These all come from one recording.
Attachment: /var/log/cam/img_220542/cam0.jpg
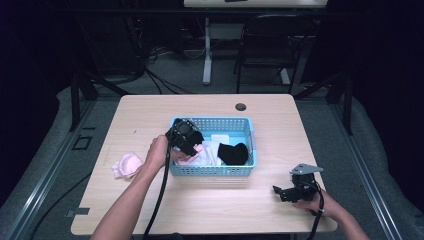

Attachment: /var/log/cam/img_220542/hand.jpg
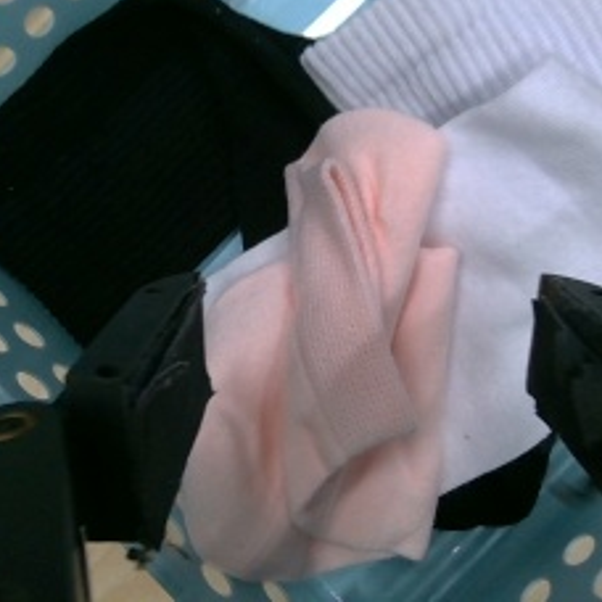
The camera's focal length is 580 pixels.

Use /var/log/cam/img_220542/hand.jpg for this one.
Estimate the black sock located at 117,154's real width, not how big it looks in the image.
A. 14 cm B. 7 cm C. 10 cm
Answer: C
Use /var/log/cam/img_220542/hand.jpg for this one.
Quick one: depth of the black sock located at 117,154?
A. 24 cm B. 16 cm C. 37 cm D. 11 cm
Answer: B
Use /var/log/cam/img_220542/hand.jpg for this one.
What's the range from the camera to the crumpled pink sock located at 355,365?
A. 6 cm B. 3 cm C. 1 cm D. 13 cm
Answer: D
